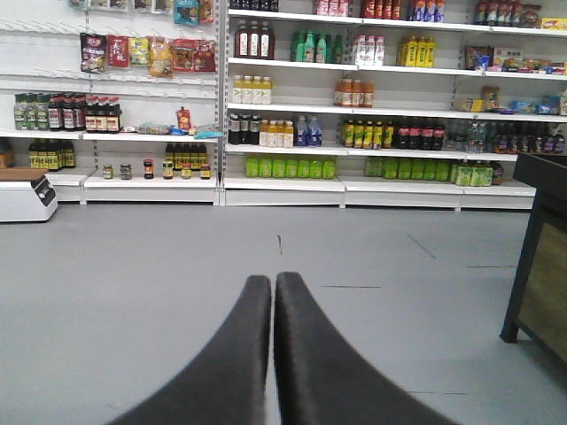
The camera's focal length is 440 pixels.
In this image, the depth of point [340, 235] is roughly 9.0 feet.
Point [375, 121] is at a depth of 10.7 feet.
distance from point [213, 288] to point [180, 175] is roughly 4.4 feet
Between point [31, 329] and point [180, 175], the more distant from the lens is point [180, 175].
